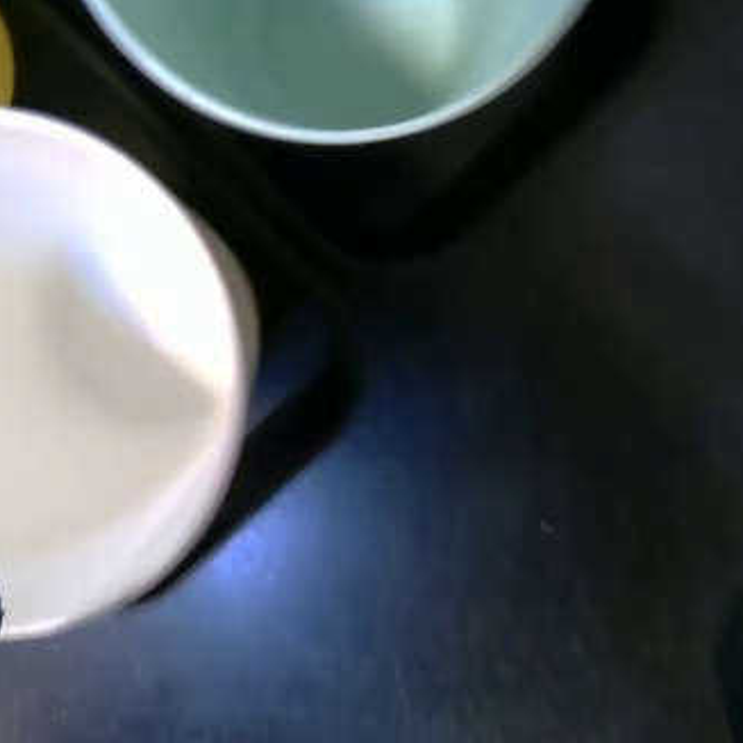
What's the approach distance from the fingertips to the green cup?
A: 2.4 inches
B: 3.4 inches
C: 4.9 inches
C: 4.9 inches

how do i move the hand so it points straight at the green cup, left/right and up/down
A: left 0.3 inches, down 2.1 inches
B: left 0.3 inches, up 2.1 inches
B: left 0.3 inches, up 2.1 inches

